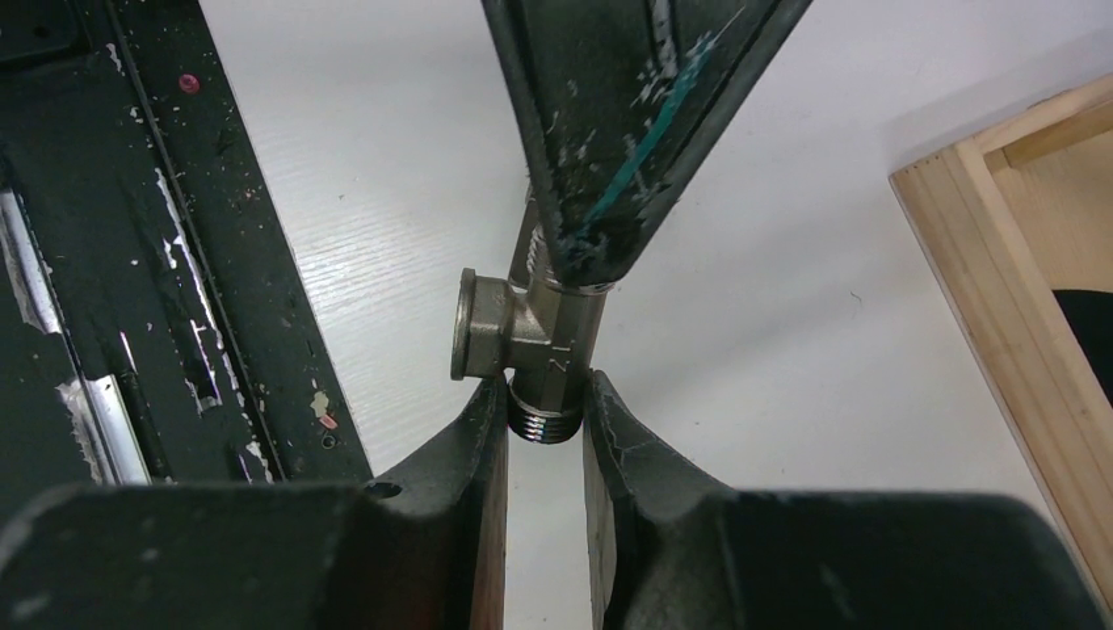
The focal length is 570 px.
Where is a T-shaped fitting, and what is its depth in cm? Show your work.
Location: (526, 331)
Edge pixels: (456, 317), (593, 347)
Span in pixels = sqrt((593 - 456)^2 + (347 - 317)^2) = 140 px
True span ≈ 3.2 cm
Depth = focal length * true span / span in pixels = 570 * 3.2 / 140 = 13.0 cm
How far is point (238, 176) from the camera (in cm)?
29.3
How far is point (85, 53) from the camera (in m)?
0.28
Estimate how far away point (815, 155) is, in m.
0.37
